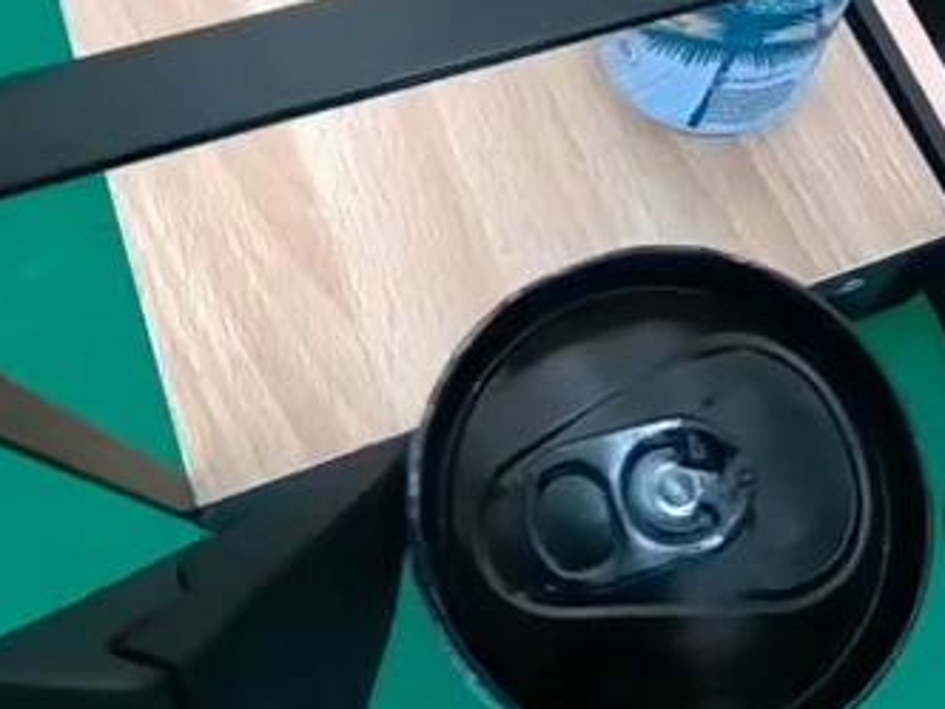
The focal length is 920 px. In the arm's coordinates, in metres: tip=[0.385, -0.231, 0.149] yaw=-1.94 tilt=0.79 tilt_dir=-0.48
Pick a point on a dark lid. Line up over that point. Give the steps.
Dark lid: at (667, 505)
Where the gripper would land: (686, 487)
Offset right in the picture ≈ -0.004 m
Offset up in the picture ≈ -0.005 m
Picture right, in the arm's axes = (cos(yaw), sin(yaw)) = (cos(-1.94), sin(-1.94)) = (-0.361, -0.933)
Picture up, in the arm's axes = (-sin(yaw), cos(yaw)) = (0.933, -0.361)
Move = offset right · picture right + offset up · picture up = -0.004 · (-0.361, -0.933) + (-0.005) · (0.933, -0.361) = (-0.003, 0.006) m
Target = tip + move = (0.385, -0.231) + (-0.003, 0.006) = (0.382, -0.225) m
Distance to move = √((-0.003)² + 0.006²) = 0.007 m
Lined up already (within 0.02 m)? 0.007 < 0.02, so yes
